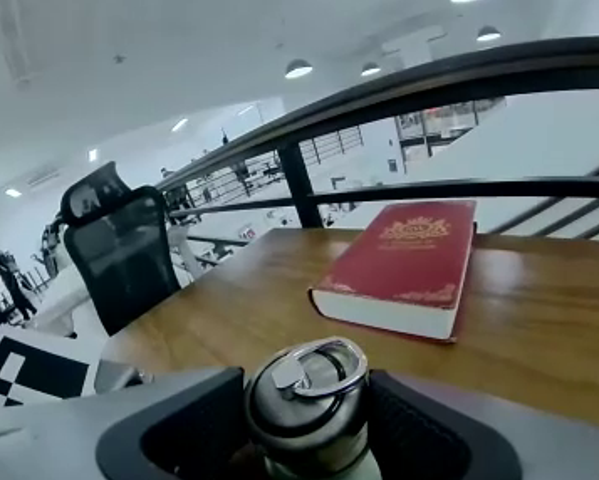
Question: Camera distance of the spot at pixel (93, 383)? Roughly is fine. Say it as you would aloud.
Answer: Ten centimetres

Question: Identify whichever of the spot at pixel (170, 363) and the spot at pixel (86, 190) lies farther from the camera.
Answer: The spot at pixel (86, 190)

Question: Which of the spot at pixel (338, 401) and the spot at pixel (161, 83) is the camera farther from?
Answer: The spot at pixel (161, 83)

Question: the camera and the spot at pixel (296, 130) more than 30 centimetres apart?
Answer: Yes

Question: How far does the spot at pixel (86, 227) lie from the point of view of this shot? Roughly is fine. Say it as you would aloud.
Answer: Eighty-five centimetres

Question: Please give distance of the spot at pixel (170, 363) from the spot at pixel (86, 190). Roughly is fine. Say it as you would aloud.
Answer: Eighty-nine centimetres

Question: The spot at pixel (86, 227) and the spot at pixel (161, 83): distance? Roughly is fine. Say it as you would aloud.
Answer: Three hundred ninety-two centimetres

